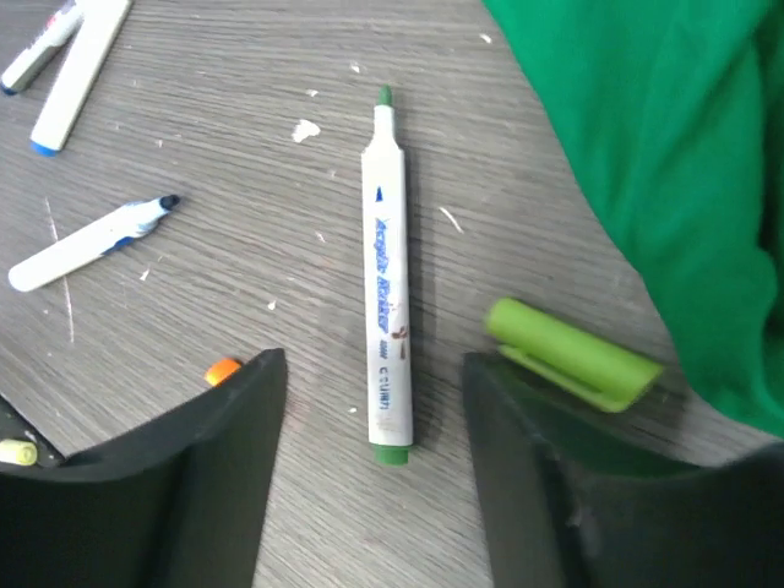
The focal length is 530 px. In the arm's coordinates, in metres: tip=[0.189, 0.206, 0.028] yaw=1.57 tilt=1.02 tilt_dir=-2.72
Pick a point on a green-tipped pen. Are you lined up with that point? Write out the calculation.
Green-tipped pen: pixel (386, 262)
Where the gripper would land, going straight down: (387, 362)
Gap right in the image ≈ 0.001 m
Gap up in the image ≈ 0.029 m
Image right, in the arm's axes = (cos(yaw), sin(yaw)) = (cos(1.57), sin(1.57)) = (0.001, 1.000)
Image up, in the arm's axes = (-sin(yaw), cos(yaw)) = (-1.000, 0.001)
Move = gap right × image right + gap up × image up = 0.001 × (0.001, 1.000) + 0.029 × (-1.000, 0.001) = (-0.029, 0.001) m
Target = tip + move = (0.189, 0.206) + (-0.029, 0.001) = (0.160, 0.207) m
Length of the move = √((-0.029)² + 0.001²) = 0.029 m
Lined up (within 0.02 m)? 0.029 ≥ 0.02, so no
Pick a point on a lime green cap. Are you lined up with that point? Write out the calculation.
Lime green cap: pixel (570, 355)
Where the gripper would land, going straight down: (387, 362)
Gap right in the image ≈ 0.052 m
Gap up in the image ≈ 0.004 m
Image right, in the arm's axes = (cos(yaw), sin(yaw)) = (cos(1.57), sin(1.57)) = (0.001, 1.000)
Image up, in the arm's axes = (-sin(yaw), cos(yaw)) = (-1.000, 0.001)
Move = gap right × image right + gap up × image up = 0.052 × (0.001, 1.000) + 0.004 × (-1.000, 0.001) = (-0.004, 0.052) m
Target = tip + move = (0.189, 0.206) + (-0.004, 0.052) = (0.185, 0.258) m
Length of the move = √((-0.004)² + 0.052²) = 0.052 m
Lined up (within 0.02 m)? 0.052 ≥ 0.02, so no
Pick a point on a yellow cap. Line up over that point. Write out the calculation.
Yellow cap: pixel (15, 452)
Where the gripper would land, going straight down: (387, 362)
Gap right in the image ≈ -0.249 m
Gap up in the image ≈ -0.065 m
Image right, in the arm's axes = (cos(yaw), sin(yaw)) = (cos(1.57), sin(1.57)) = (0.001, 1.000)
Image up, in the arm's axes = (-sin(yaw), cos(yaw)) = (-1.000, 0.001)
Move = gap right × image right + gap up × image up = -0.249 × (0.001, 1.000) + (-0.065) × (-1.000, 0.001) = (0.065, -0.249) m
Target = tip + move = (0.189, 0.206) + (0.065, -0.249) = (0.254, -0.043) m
Length of the move = √(0.065² + (-0.249)²) = 0.257 m
Already lined up (within 0.02 m)? 0.257 ≥ 0.02, so no
